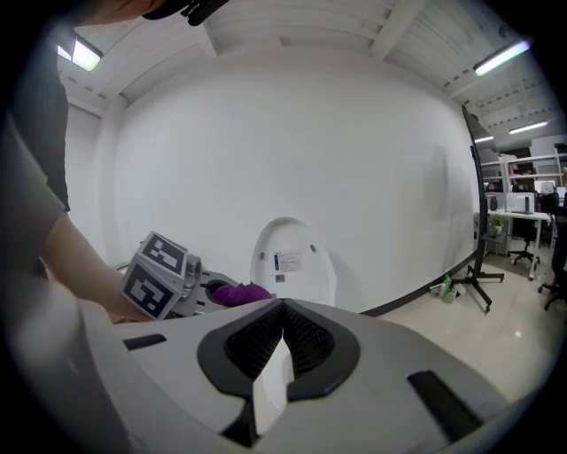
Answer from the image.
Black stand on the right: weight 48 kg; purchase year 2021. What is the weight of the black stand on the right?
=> 48 kg
Give the depth of the surface at (226, 270) relative to the camera.
=> 0.726m.
How distant is the lid located at (292, 262) from the surface at (202, 183)?
=> 0.696m.
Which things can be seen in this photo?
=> A gripper, black-and-white square markers, a purple cloth-like item, a white oval lid or seat, ceiling lights, a black stand, desks and shelves.
How far does the camera sit from the lid located at (292, 262)?
=> 0.673m.
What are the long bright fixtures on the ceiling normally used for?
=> Lighting the room
Determine the additional camera distance of the surface at (364, 265) over the surface at (217, 121).
=> 0.175m.
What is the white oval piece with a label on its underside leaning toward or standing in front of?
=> A white wall
